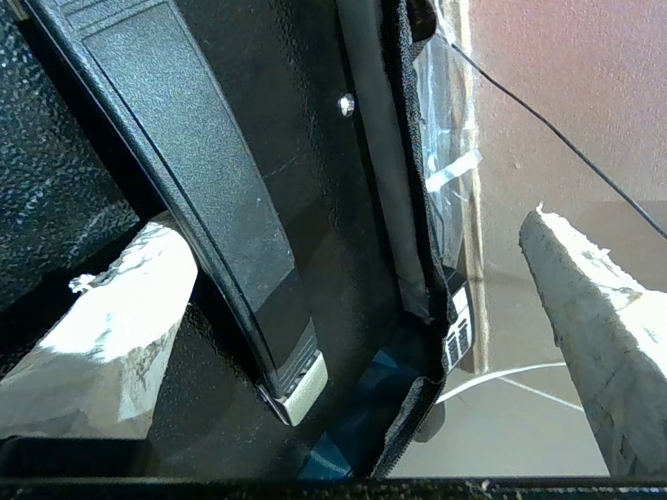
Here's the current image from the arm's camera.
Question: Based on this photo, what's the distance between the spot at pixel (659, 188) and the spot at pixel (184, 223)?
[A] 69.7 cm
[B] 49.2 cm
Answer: B

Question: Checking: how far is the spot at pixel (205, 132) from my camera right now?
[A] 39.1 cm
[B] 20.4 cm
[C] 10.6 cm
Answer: C

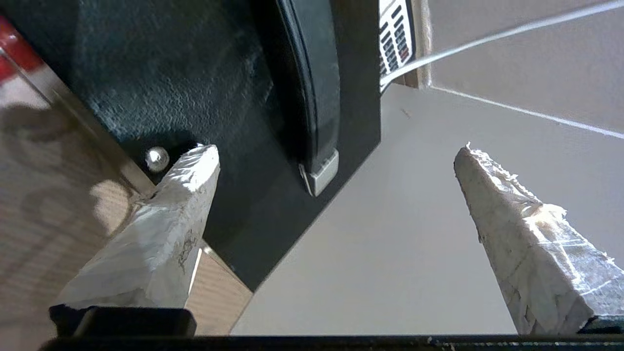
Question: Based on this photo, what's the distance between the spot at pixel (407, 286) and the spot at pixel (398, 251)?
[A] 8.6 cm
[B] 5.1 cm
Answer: B

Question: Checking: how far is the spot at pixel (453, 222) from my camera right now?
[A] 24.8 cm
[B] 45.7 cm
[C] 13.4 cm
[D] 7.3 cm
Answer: B

